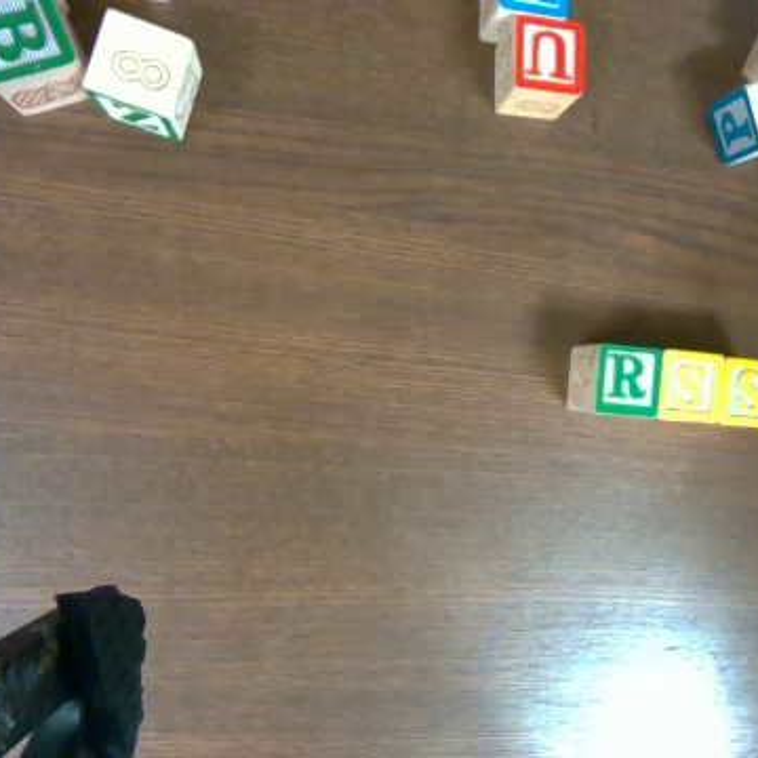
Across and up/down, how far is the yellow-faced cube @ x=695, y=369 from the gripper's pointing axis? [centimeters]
Go 9.5 cm to the right and 5.5 cm down.

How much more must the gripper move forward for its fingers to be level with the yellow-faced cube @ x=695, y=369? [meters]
0.201 m forward.

